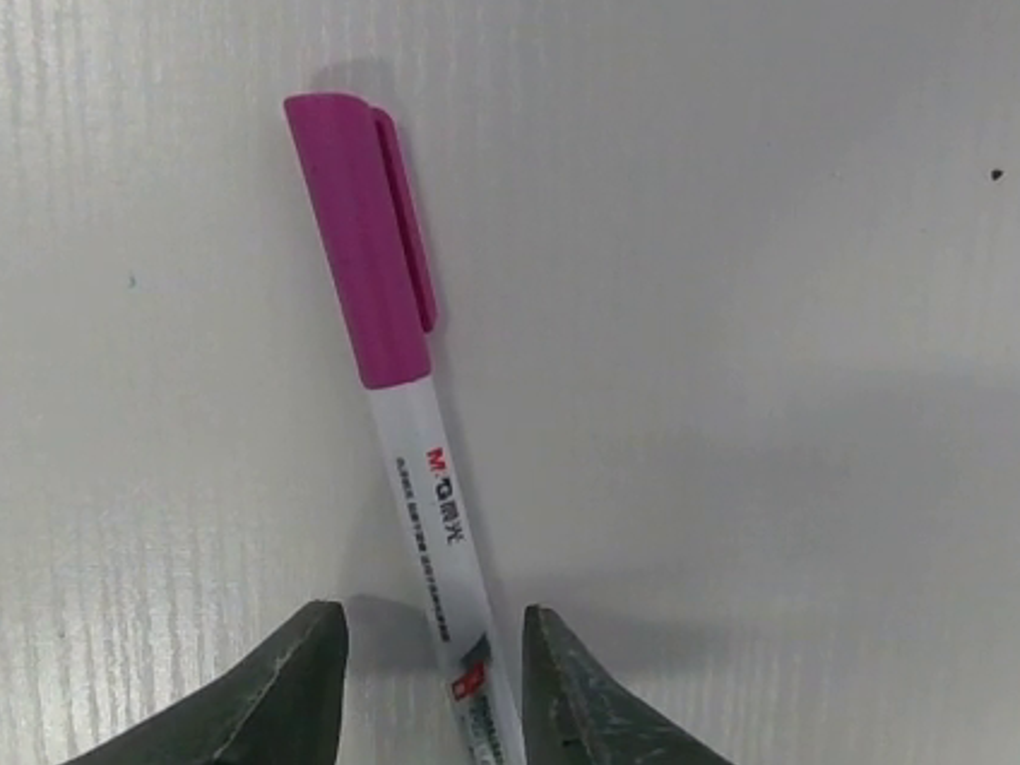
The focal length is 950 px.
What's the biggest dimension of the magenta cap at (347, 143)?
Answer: about 4.0cm
